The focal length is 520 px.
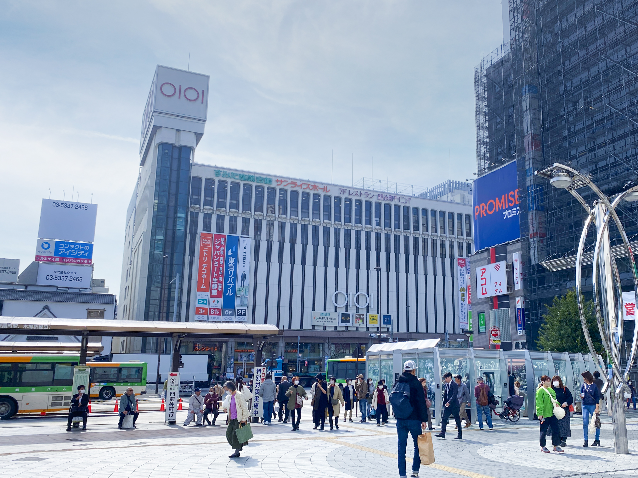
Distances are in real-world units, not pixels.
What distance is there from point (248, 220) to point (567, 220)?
41235 millimetres

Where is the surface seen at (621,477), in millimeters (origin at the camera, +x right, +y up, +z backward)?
(4659, -3676, -8078)

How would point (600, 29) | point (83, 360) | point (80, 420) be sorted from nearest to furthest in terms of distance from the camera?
point (80, 420) < point (83, 360) < point (600, 29)

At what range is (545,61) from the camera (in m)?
43.9

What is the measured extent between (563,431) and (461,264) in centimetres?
6171

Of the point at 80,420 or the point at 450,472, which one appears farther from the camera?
the point at 80,420

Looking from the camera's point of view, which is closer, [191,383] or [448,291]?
[191,383]

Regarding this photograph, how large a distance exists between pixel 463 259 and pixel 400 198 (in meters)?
13.3

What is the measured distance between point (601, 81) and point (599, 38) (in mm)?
3910

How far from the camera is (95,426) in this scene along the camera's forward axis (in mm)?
17312

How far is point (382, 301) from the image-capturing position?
7269cm

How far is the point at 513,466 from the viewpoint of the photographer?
9312 millimetres

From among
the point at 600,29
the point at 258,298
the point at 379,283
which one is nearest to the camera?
the point at 600,29

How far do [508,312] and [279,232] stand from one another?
34.6 metres

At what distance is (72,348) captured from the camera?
2695 cm

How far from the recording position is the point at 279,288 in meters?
69.0

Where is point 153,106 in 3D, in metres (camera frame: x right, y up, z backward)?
(-22.11, 17.71, -70.12)

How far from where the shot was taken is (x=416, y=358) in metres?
18.7

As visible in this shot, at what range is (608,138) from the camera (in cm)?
3738

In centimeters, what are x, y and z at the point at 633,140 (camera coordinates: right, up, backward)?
(2144, 670, -3569)

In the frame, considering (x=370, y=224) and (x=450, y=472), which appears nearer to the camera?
(x=450, y=472)

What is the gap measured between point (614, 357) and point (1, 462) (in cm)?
1265

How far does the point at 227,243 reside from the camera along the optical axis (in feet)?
214
